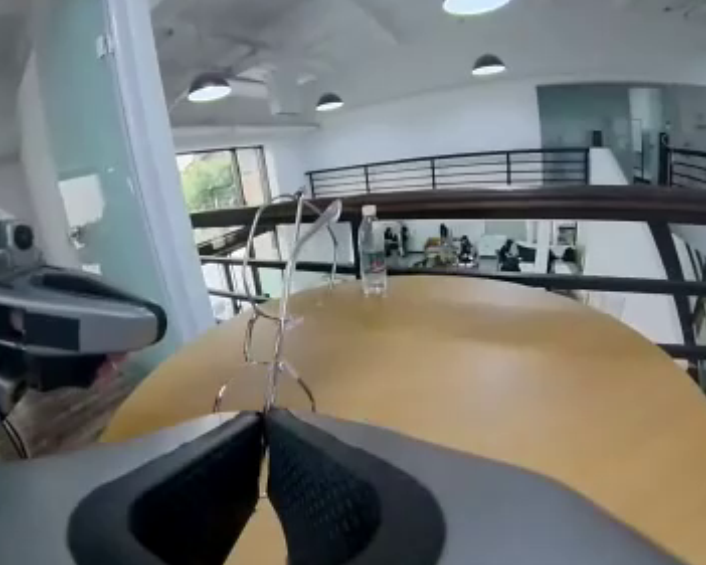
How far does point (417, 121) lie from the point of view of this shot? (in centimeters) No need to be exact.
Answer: 513cm.
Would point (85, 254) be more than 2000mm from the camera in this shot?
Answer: No.
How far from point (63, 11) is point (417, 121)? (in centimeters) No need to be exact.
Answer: 534cm.
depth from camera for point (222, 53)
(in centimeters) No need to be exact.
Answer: 350cm.
